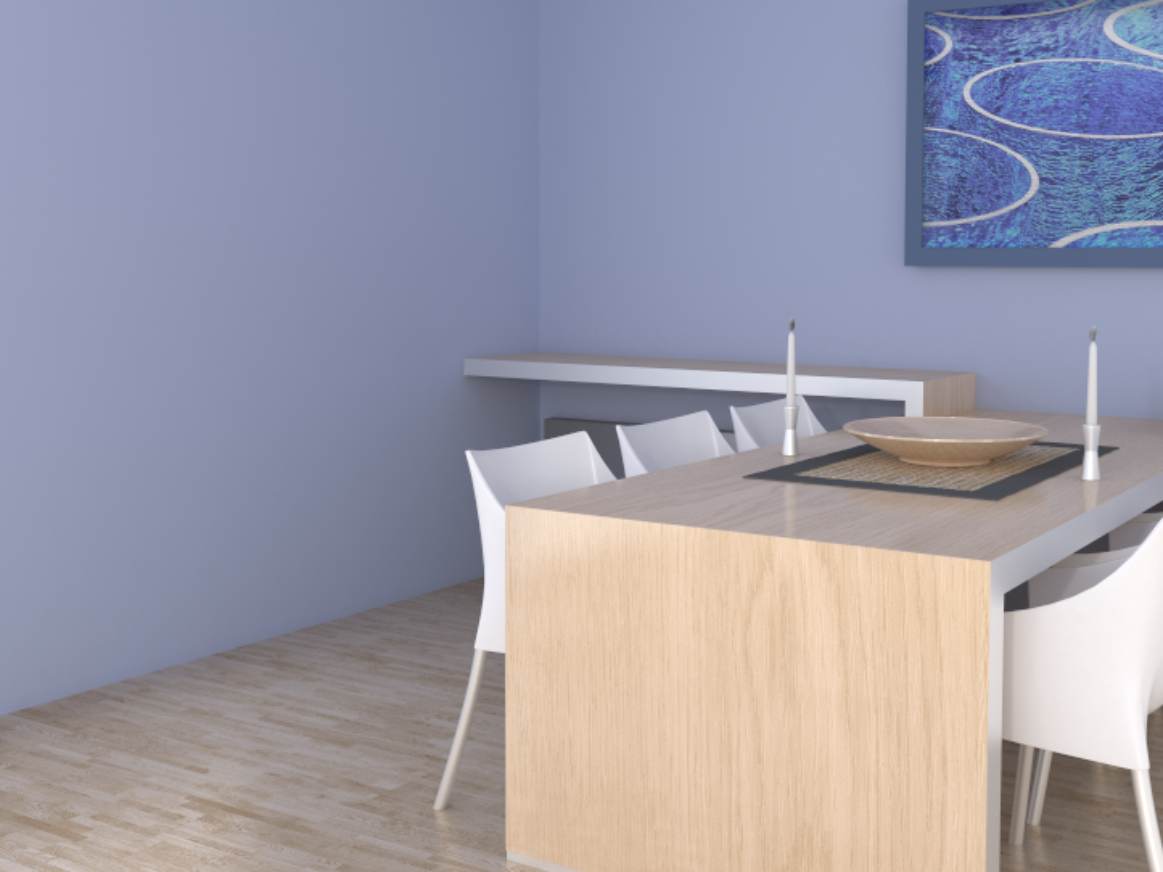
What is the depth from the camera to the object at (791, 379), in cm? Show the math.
Opposite edges: (790, 319), (790, 456)
Real size across the view ~ 34.6 cm
Size in the image = 456 - 319 = 137 px
Focal length ~ 1430 px
Depth = focal length * real size / size in the image = 1430 * 34.6 / 137 = 361.2 cm
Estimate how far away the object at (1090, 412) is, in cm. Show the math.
Opposite edges: (1092, 327), (1090, 480)
Real size across the view ~ 34.4 cm
Size in the image = sqrt((1092 - 1090)**2 + (480 - 327)**2) = 153 px
Depth = focal length * real size / size in the image = 1430 * 34.4 / 153 = 321.5 cm
